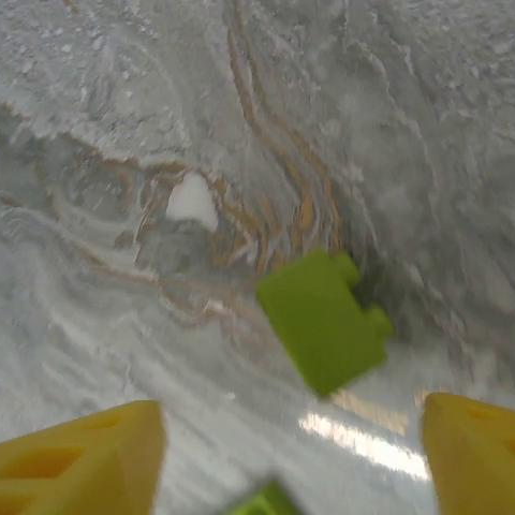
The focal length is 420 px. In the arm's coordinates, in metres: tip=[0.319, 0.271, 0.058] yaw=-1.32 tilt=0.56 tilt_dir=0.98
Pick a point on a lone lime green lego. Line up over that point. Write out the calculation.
Lone lime green lego: pixel (324, 319)
Where the gripper would land: (313, 395)
Error right in the image ≈ 0.003 m
Error up in the image ≈ 0.020 m
Image right, in the arm's axes = (cos(yaw), sin(yaw)) = (cos(-1.32), sin(-1.32)) = (0.248, -0.969)
Image up, in the arm's axes = (-sin(yaw), cos(yaw)) = (0.969, 0.248)
Move = error right × image right + error up × image up = 0.003 × (0.248, -0.969) + 0.020 × (0.969, 0.248) = (0.020, 0.002) m
Goal = tip + move = (0.319, 0.271) + (0.020, 0.002) = (0.339, 0.273) m
Distance to move = √(0.020² + 0.002²) = 0.02010 m
Lined up before moving (within 0.02 m)? 0.02010 ≥ 0.02, so no
